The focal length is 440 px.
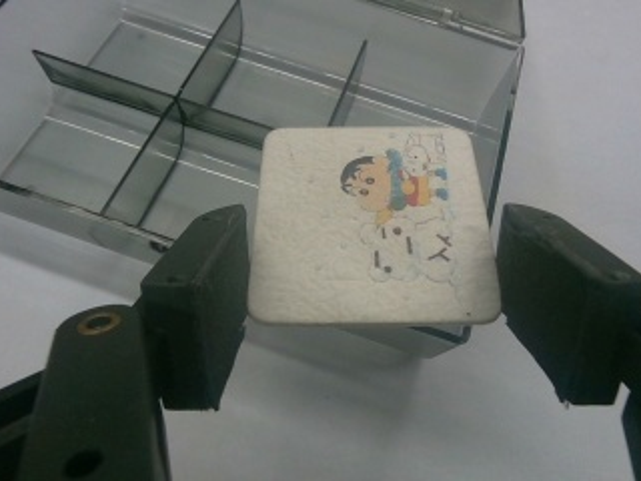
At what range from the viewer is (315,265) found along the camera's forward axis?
90 millimetres

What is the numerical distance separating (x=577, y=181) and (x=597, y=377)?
154mm

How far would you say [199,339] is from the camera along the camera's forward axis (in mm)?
69

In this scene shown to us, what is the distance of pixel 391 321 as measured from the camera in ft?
0.278

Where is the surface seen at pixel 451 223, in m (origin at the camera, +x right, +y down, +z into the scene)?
(0.029, -0.004, 0.094)

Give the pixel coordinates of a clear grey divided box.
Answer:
(119, 129)

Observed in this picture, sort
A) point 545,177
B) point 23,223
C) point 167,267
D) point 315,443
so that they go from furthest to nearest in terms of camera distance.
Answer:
1. point 545,177
2. point 23,223
3. point 315,443
4. point 167,267

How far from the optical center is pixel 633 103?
0.713 feet

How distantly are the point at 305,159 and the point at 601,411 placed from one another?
0.479 ft

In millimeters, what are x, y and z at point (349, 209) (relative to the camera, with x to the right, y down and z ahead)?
(7, -7, 96)

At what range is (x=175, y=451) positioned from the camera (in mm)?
143

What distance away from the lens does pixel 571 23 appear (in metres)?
0.239

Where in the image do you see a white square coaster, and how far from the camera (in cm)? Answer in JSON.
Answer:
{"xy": [375, 231], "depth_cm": 9.3}

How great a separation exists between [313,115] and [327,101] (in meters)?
0.011

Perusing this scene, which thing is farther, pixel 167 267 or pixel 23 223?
pixel 23 223

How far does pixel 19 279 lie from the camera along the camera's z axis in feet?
0.535

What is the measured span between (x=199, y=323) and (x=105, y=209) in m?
0.097

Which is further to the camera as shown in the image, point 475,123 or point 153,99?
point 475,123

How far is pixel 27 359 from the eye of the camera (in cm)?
15.2
